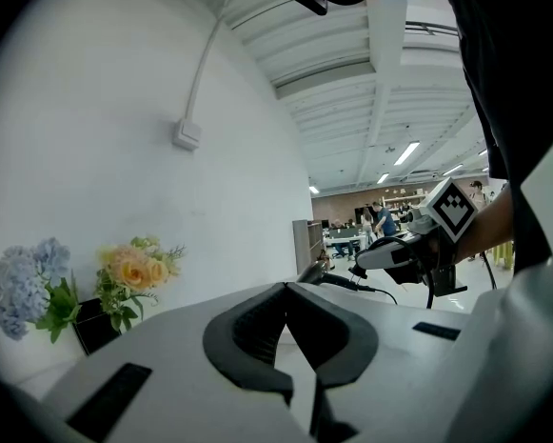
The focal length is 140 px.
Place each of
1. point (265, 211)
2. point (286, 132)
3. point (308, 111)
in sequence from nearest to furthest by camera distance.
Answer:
1. point (265, 211)
2. point (286, 132)
3. point (308, 111)

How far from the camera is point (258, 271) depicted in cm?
77.1

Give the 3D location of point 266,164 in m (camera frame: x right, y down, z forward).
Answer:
(-0.071, -0.412, 0.989)

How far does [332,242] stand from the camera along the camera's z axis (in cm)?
383.2

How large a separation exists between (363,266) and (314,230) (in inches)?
54.09

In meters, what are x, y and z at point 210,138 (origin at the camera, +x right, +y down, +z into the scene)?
(-0.285, -0.351, 0.534)

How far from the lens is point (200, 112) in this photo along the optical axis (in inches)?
18.58

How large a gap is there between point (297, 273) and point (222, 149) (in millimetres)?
1191

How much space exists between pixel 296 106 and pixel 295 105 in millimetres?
30

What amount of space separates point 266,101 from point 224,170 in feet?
3.268

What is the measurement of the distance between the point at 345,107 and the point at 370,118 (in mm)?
611

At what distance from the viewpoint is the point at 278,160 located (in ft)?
3.945

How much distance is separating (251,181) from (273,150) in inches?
19.81

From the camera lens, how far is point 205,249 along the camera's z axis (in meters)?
0.489

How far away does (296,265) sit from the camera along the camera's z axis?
131.8 centimetres

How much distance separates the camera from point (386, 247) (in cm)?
17.1

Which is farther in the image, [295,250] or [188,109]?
[295,250]

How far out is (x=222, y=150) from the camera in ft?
1.961

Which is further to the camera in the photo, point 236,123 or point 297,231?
point 297,231

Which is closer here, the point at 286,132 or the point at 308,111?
the point at 286,132

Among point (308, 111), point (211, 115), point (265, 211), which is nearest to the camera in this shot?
point (211, 115)

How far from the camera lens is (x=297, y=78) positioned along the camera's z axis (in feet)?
3.928

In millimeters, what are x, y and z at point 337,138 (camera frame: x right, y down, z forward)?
(1213, -1657, 2475)
